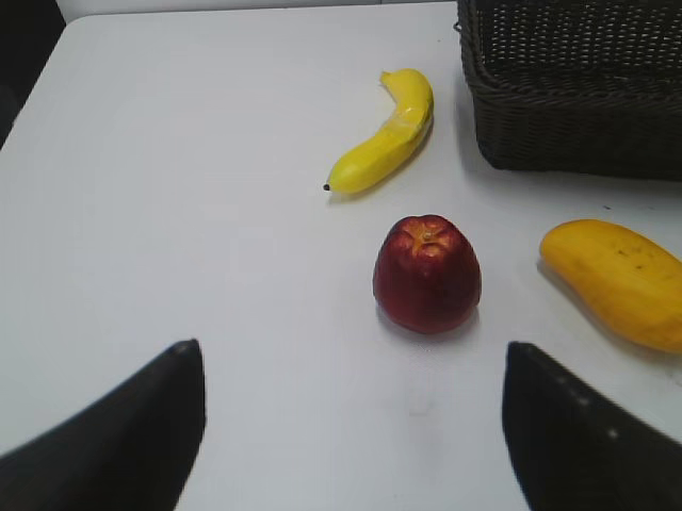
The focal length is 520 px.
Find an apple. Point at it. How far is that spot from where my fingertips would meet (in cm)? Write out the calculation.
Where the fingertips would meet: at (353, 381), depth ≈ 12.0 cm
Apple: at (426, 273), depth ≈ 30.8 cm
Forward = object depth − fingertip depth = 30.8 − 12.0 = 18.8 cm
Right of the fingertips ≈ 4.7 cm
Down from the fingertips ≈ -1.3 cm
Straight-line distance = √(forward² + right² + down²) = √(18.8² + 4.7² + (-1.3)²) = 19.4 cm
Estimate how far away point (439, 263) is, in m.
0.306
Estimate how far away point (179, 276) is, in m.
0.400
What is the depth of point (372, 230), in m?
0.435
